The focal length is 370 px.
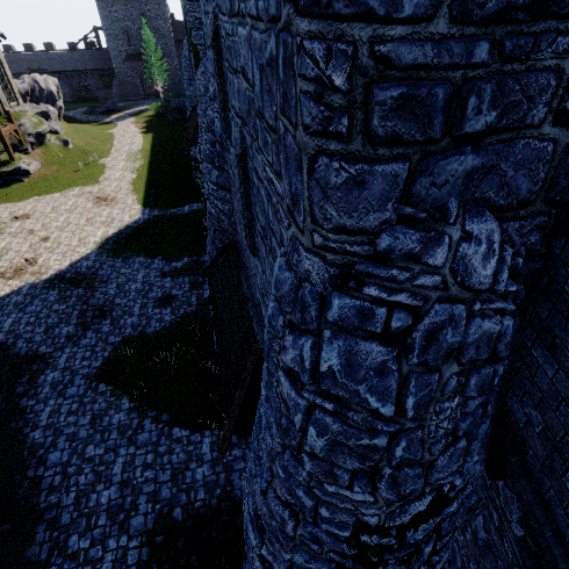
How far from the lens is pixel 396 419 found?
3.01 metres

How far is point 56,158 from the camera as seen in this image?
114 feet

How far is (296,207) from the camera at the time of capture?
123 inches

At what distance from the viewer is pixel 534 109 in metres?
2.43

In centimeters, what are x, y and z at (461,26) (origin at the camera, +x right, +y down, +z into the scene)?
(97, -142, 204)

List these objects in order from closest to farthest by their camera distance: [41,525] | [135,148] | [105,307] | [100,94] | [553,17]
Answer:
[553,17], [41,525], [105,307], [135,148], [100,94]

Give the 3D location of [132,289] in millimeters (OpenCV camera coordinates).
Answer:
(-7938, 290, 19762)

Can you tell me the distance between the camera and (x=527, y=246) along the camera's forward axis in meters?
3.16

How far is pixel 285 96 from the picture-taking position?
2892 mm

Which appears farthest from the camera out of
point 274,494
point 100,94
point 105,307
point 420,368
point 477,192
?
point 100,94

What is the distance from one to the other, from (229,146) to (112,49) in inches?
2579

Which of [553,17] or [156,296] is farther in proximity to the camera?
[156,296]

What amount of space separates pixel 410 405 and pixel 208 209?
973cm

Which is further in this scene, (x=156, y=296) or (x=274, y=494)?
(x=156, y=296)

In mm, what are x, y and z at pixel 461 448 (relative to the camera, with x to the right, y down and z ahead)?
(1775, 1645, 3643)

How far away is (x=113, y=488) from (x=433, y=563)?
9943 millimetres

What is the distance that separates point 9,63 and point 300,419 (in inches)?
3099

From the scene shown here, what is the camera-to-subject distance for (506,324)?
3173 mm

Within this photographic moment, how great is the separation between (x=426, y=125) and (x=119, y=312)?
726 inches

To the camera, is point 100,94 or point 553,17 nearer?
point 553,17

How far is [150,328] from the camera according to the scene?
17.4 meters

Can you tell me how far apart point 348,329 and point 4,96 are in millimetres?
43751

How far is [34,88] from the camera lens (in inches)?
1549
